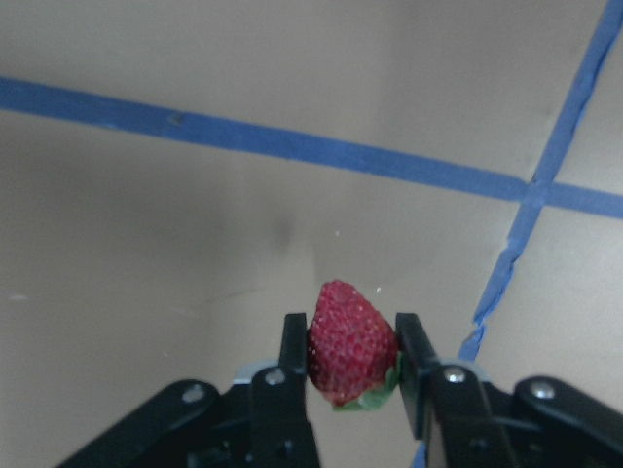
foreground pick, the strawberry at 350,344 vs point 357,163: The strawberry at 350,344
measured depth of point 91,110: 144 mm
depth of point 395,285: 190 mm
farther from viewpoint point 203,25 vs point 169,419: Point 203,25
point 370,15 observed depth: 144 mm
